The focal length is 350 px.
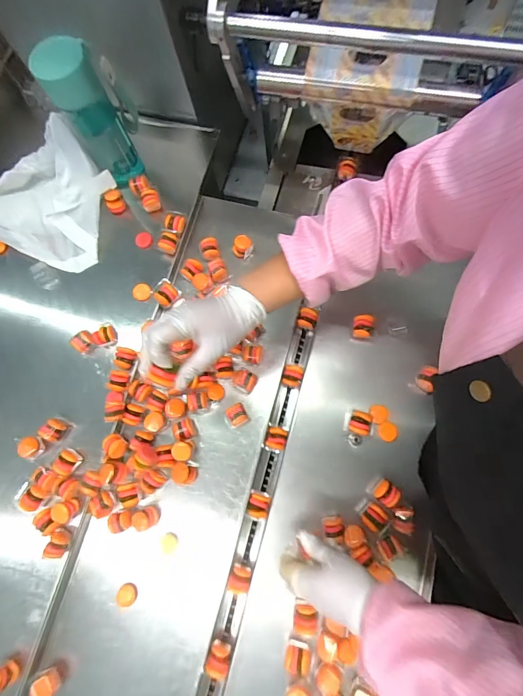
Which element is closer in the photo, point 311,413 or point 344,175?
point 311,413

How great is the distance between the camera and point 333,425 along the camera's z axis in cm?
57.8

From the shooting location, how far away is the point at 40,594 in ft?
1.649

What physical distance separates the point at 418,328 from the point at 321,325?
155 millimetres

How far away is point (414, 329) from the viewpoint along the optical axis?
57.3 centimetres

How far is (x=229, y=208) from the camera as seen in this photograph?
67.9 cm

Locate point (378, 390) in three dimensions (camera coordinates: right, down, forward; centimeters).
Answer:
(19.3, 7.0, 58.1)

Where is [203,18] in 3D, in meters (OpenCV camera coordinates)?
(-0.071, -0.406, 0.433)

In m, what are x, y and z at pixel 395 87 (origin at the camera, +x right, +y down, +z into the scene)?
(0.179, -0.347, 0.470)

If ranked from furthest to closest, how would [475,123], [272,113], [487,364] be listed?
[272,113], [475,123], [487,364]

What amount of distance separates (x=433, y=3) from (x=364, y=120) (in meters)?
0.152

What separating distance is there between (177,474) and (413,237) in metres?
0.444

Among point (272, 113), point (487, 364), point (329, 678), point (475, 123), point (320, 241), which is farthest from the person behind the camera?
point (272, 113)

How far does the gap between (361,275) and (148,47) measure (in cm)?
65.2

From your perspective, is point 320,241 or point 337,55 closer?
point 320,241

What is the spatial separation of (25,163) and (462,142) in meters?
0.706

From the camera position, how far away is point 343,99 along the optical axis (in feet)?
1.643

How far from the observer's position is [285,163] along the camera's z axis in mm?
708

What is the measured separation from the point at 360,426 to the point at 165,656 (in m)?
0.417

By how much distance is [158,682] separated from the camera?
0.479 m

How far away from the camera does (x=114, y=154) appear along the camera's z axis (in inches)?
23.49

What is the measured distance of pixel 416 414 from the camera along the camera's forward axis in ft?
1.857
